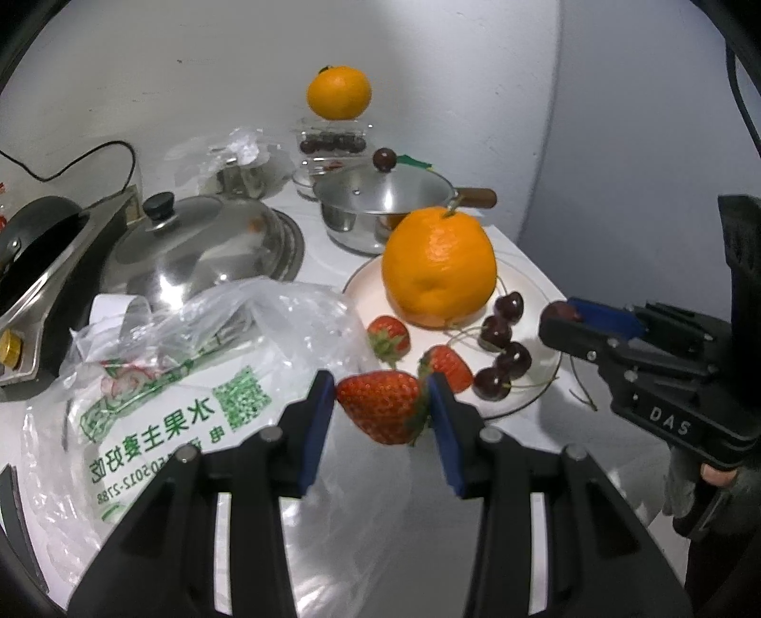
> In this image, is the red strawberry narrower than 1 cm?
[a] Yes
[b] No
[b] No
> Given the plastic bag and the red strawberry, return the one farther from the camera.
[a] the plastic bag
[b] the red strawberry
[a] the plastic bag
